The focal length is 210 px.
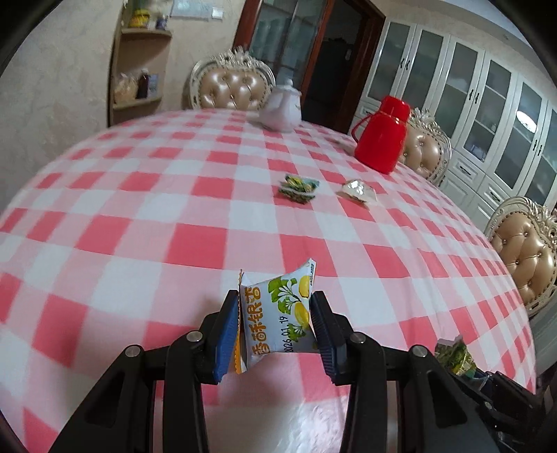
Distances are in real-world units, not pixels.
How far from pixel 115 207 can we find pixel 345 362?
0.281m

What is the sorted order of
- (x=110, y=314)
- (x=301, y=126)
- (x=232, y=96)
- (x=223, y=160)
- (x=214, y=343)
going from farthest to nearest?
1. (x=232, y=96)
2. (x=301, y=126)
3. (x=223, y=160)
4. (x=110, y=314)
5. (x=214, y=343)

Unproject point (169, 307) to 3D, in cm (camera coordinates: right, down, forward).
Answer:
(-8.3, 5.3, 14.7)

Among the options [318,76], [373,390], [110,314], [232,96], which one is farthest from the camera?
[318,76]

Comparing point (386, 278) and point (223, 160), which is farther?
point (223, 160)

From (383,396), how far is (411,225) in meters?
0.392

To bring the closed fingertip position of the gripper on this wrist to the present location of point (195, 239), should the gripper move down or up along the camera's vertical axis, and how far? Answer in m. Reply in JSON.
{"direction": "up", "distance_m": 0.035}

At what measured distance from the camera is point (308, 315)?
0.099 m

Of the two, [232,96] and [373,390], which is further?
[232,96]

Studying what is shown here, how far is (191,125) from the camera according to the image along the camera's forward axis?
1.663 ft

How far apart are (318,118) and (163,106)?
1885mm

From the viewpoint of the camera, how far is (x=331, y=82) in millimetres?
2001

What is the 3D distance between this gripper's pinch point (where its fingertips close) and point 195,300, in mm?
71

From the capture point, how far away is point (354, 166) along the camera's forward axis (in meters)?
0.535

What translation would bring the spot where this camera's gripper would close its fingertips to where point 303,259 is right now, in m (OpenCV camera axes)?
(0.030, -0.014, 0.092)

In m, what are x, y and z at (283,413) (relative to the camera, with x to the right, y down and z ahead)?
(0.005, 0.115, 0.107)

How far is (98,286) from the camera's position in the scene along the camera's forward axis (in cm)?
13.6

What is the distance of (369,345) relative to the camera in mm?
66

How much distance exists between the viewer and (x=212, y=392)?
0.357 feet

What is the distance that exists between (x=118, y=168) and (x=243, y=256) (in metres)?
0.281

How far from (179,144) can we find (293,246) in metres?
0.339

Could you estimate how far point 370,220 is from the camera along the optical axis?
12.64 inches

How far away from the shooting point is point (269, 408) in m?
0.108

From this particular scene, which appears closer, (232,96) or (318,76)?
(232,96)

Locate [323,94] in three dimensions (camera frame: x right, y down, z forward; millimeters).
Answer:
(573, -1711, 2076)

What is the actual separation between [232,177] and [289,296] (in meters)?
0.262

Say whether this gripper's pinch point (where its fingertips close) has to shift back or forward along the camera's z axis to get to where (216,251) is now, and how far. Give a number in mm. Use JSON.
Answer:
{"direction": "forward", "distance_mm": 72}
